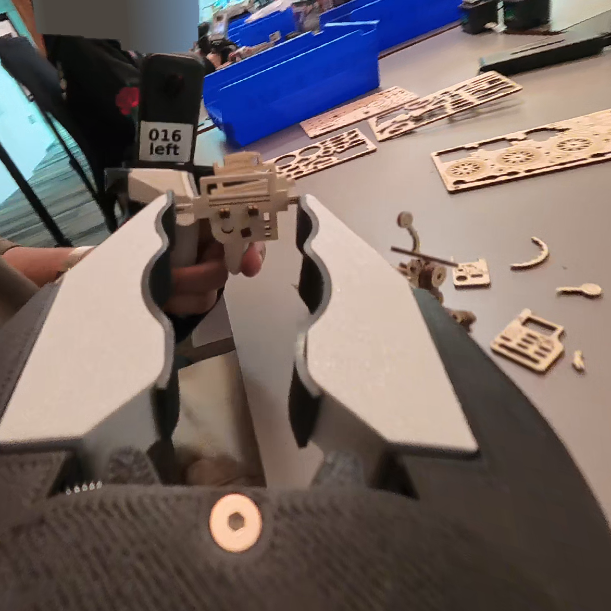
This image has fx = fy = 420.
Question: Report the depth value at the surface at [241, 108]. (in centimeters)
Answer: The surface at [241, 108] is at a depth of 62.6 cm.

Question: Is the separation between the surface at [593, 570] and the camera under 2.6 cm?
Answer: nope

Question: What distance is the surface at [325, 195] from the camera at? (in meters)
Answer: The estimated depth of the surface at [325, 195] from the camera is 0.463 m.

